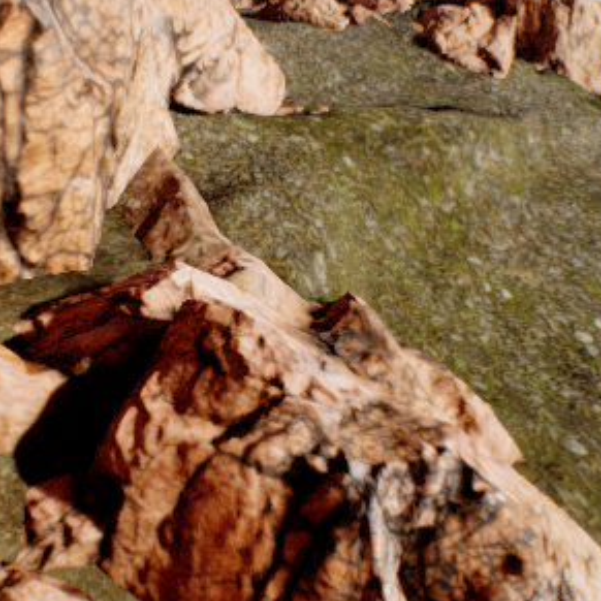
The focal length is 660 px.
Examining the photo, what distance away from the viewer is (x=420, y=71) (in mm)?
80535

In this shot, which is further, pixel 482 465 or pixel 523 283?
pixel 523 283

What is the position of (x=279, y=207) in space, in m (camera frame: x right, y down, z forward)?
(-1.35, -5.59, 39.32)

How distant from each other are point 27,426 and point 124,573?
19.7 ft

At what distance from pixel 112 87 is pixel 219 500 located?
1815 centimetres

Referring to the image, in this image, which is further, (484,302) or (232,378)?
(484,302)

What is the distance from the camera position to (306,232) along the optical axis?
38819 mm

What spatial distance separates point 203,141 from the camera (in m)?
43.2

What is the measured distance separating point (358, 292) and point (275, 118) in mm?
18010

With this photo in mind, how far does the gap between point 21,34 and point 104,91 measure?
5.03 m

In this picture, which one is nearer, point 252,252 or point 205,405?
point 205,405

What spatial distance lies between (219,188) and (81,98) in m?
13.9

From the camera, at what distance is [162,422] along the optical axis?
19.7m

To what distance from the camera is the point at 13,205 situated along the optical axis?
25607 millimetres

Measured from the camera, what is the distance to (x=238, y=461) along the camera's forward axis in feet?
61.2

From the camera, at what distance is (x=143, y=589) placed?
18.0m

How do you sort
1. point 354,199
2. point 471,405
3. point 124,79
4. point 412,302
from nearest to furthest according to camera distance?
point 124,79 < point 471,405 < point 412,302 < point 354,199

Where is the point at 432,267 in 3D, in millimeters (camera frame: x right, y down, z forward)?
(8905, -2322, 45945)

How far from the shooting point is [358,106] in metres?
64.6

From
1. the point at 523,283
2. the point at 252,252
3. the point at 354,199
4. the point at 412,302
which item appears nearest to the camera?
the point at 252,252

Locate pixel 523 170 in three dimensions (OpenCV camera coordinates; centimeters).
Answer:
(2075, -1232, 6343)

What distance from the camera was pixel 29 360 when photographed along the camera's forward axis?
932 inches

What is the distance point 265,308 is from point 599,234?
134ft
